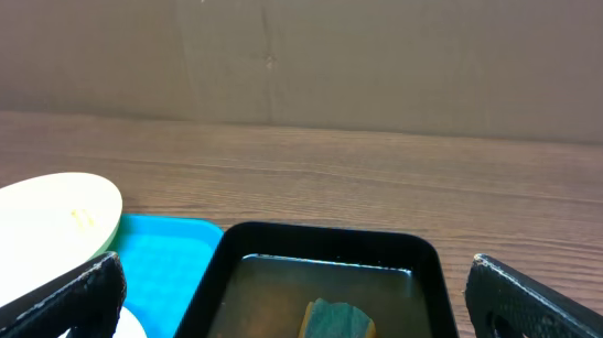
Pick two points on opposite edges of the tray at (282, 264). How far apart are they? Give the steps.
True size: about 18.8 cm
Edges: (201, 281), (443, 281)
Apparent size = 443 - 201 = 242 px
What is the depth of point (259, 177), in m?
0.49
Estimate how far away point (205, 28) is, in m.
0.60
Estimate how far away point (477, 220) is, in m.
0.40
